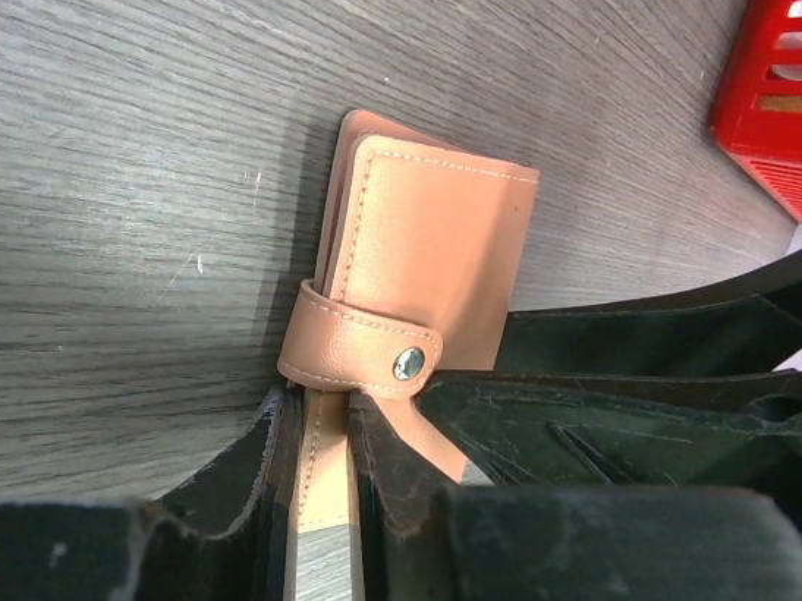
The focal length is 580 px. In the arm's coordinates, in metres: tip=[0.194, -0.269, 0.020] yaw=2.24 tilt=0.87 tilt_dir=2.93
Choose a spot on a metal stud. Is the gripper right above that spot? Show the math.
Metal stud: pixel (409, 364)
Spot straight below the gripper: (321, 407)
Gap right in the picture ≈ 0.019 m
Gap up in the picture ≈ 0.011 m
Picture right, in the arm's axes = (cos(yaw), sin(yaw)) = (cos(2.24), sin(2.24)) = (-0.620, 0.784)
Picture up, in the arm's axes = (-sin(yaw), cos(yaw)) = (-0.784, -0.620)
Move = gap right × picture right + gap up × picture up = 0.019 × (-0.620, 0.784) + 0.011 × (-0.784, -0.620) = (-0.020, 0.008) m
New position = tip + move = (0.194, -0.269) + (-0.020, 0.008) = (0.174, -0.261) m
Distance to move = √((-0.020)² + 0.008²) = 0.022 m
Lined up (within 0.02 m)? 0.022 ≥ 0.02, so no
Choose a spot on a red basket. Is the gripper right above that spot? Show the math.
Red basket: pixel (754, 122)
Spot straight below the gripper: (321, 407)
Gap right in the picture ≈ 0.262 m
Gap up in the picture ≈ 0.069 m
Picture right, in the arm's axes = (cos(yaw), sin(yaw)) = (cos(2.24), sin(2.24)) = (-0.620, 0.784)
Picture up, in the arm's axes = (-sin(yaw), cos(yaw)) = (-0.784, -0.620)
Move = gap right × picture right + gap up × picture up = 0.262 × (-0.620, 0.784) + 0.069 × (-0.784, -0.620) = (-0.217, 0.163) m
New position = tip + move = (0.194, -0.269) + (-0.217, 0.163) = (-0.023, -0.106) m
Distance to move = √((-0.217)² + 0.163²) = 0.271 m
Lined up (within 0.02 m)? 0.271 ≥ 0.02, so no
